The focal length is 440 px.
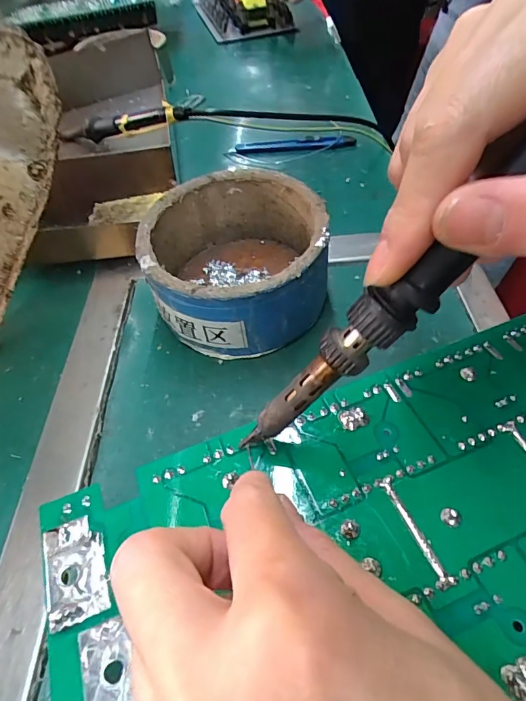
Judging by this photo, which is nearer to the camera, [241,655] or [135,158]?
[241,655]

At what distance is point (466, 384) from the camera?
0.206m

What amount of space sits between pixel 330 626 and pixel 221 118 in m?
0.397

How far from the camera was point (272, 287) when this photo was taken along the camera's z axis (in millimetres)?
246

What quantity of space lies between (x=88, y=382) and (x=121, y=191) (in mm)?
170

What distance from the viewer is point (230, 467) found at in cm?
18.9

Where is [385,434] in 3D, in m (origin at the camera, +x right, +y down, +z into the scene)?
(0.054, 0.037, 0.193)

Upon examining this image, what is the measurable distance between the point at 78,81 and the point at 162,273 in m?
0.442

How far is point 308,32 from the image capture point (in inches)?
28.30

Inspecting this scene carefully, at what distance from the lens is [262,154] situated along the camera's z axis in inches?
18.15

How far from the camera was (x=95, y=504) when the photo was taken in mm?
184

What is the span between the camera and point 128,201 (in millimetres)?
362

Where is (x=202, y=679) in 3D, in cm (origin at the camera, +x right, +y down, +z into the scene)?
(-1.1, 6.2, 8.2)

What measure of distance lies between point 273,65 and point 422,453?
635mm

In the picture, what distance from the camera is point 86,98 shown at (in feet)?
1.858

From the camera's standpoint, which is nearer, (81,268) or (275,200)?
(275,200)

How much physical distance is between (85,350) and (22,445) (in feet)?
0.239

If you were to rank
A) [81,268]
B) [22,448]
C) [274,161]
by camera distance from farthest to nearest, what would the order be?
[274,161] → [81,268] → [22,448]

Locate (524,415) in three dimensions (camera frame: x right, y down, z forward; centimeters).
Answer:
(11.4, 2.8, 19.2)

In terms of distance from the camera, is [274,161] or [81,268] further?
[274,161]

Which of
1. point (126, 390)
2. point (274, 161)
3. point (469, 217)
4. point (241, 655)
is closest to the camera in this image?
point (241, 655)

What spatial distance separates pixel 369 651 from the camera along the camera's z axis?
82mm

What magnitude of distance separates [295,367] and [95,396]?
0.419ft
